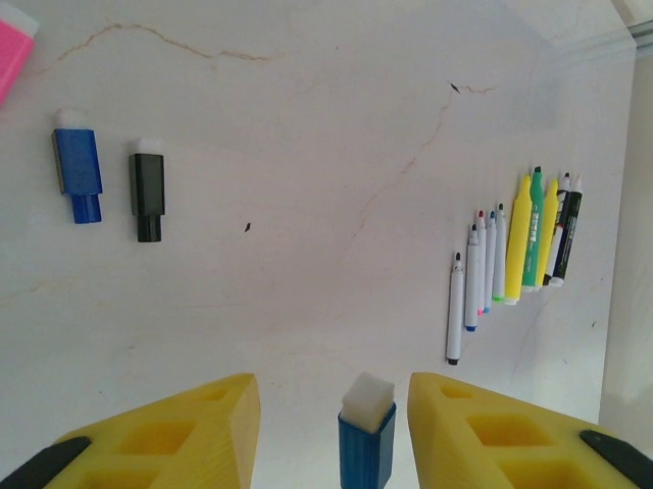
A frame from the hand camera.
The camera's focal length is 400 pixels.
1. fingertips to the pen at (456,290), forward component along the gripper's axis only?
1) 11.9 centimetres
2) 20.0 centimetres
2
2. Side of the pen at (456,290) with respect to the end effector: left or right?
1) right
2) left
1
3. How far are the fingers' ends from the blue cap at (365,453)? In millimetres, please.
15 millimetres
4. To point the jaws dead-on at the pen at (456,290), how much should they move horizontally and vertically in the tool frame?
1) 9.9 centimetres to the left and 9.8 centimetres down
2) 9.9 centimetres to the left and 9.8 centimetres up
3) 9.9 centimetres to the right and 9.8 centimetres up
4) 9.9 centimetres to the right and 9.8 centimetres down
4
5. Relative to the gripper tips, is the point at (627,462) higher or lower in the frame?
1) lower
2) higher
1
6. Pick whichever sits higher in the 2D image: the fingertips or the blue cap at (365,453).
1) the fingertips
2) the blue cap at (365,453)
1
